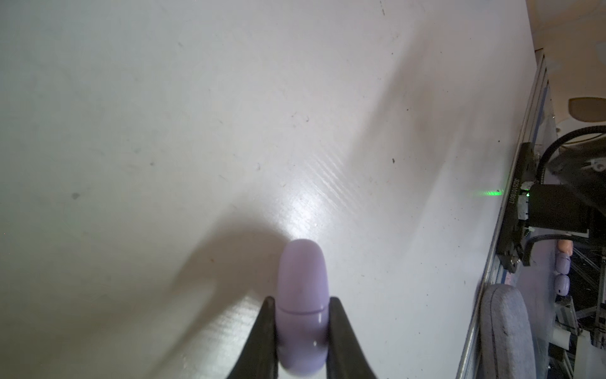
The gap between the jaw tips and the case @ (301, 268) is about 0.026 metres.
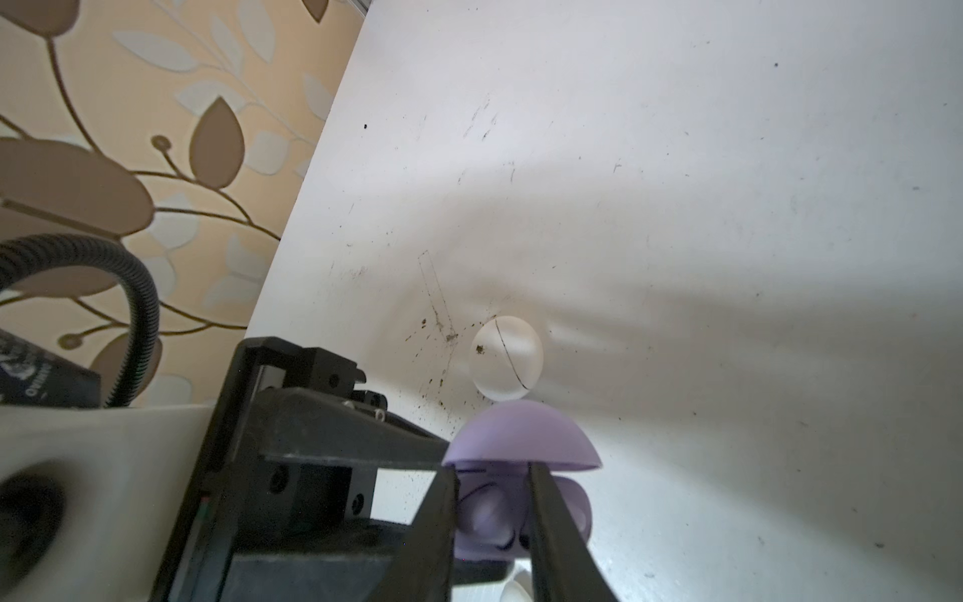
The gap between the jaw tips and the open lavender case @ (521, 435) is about 0.015 metres.
